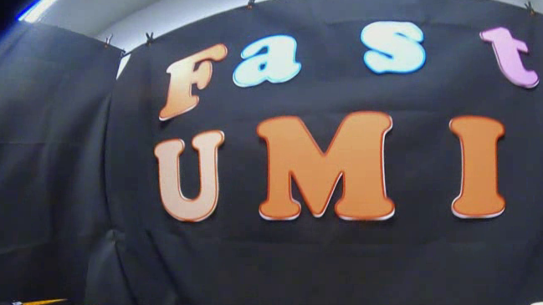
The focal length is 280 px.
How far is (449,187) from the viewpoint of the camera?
0.542 meters

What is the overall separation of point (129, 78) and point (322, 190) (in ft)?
2.843

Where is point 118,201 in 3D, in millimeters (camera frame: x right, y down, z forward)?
(-539, 150, 809)

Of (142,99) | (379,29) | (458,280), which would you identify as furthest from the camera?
(142,99)

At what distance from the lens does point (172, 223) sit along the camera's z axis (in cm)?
76.7

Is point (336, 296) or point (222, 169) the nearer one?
point (336, 296)

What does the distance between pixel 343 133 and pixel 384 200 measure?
0.211 metres

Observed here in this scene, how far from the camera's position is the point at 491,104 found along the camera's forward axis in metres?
0.535

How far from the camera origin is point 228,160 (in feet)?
2.382

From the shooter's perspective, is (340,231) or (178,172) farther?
(178,172)

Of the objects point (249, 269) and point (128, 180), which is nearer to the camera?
point (249, 269)

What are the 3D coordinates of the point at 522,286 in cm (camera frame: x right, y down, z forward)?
(67.5, 36.8, 39.3)

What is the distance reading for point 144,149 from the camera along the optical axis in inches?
33.16

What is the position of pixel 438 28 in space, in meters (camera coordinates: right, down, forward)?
(0.463, -0.482, 0.634)

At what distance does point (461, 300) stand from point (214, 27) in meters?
1.234

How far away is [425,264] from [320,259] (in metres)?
0.275

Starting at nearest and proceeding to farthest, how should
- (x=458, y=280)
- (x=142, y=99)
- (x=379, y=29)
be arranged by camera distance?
(x=458, y=280) → (x=379, y=29) → (x=142, y=99)

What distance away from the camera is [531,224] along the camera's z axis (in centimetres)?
42.9

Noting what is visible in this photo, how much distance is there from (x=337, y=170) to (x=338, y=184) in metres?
0.037

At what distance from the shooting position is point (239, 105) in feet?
2.438

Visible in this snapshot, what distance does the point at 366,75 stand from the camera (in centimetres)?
66.4

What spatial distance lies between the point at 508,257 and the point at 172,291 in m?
1.072

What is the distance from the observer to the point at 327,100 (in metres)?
0.673
